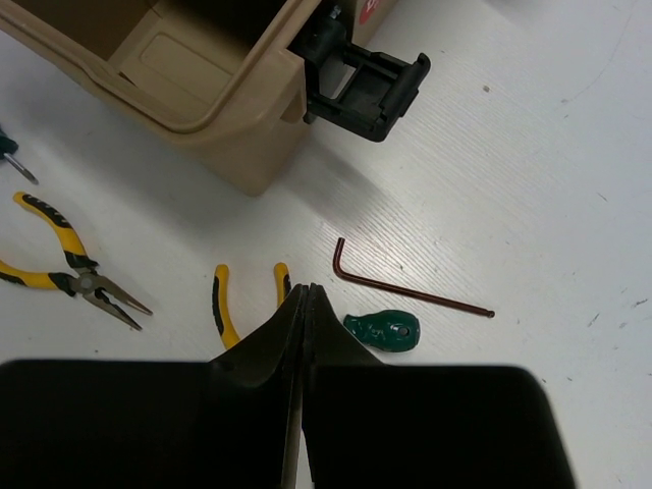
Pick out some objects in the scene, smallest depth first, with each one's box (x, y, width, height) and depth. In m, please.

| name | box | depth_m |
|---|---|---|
| beige plastic toolbox | [0, 0, 430, 196] | 0.192 |
| yellow black pliers | [213, 263, 78, 86] | 0.330 |
| yellow black pliers | [0, 193, 152, 137] | 0.340 |
| brown hex key | [333, 237, 162, 81] | 0.343 |
| green screwdriver | [0, 127, 39, 57] | 0.364 |

